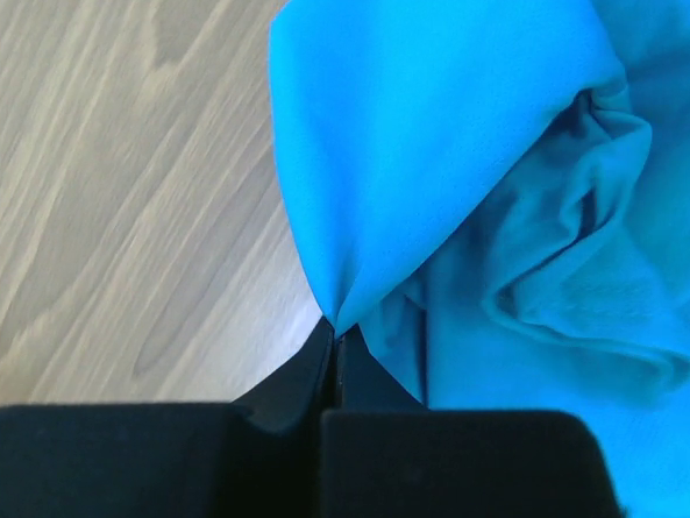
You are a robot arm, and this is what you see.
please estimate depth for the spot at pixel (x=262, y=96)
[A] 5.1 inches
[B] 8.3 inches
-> [B] 8.3 inches
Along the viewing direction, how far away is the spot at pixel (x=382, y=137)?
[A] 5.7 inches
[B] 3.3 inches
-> [A] 5.7 inches
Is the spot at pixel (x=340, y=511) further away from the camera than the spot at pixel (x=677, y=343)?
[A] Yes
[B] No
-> [B] No
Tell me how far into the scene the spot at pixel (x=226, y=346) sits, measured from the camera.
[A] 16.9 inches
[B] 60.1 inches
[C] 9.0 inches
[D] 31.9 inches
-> [C] 9.0 inches
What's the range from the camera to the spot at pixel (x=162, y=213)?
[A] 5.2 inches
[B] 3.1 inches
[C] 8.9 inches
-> [C] 8.9 inches
